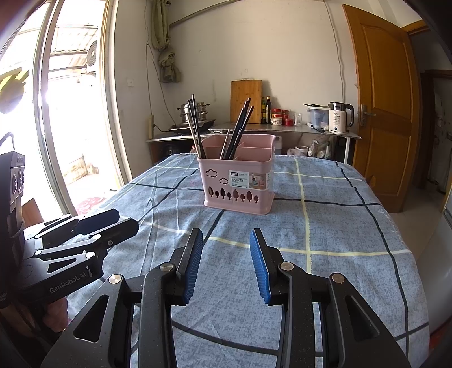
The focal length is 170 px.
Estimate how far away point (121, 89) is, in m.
1.084
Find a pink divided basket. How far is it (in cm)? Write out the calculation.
Pixel: (240, 184)
Edge pixels: (200, 172), (272, 174)
Size in pixels = √((272 - 200)² + (174 - 172)²) = 72 px
Actual size ≈ 14.0 cm
Depth = focal length × actual size / size in pixels = 170 × 14.0 / 72 = 33.1 cm
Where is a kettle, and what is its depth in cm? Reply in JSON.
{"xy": [338, 124], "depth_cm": 98.4}
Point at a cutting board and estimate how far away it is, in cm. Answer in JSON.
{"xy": [242, 90], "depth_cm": 144.9}
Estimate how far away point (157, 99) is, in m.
1.483
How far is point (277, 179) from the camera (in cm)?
47.2
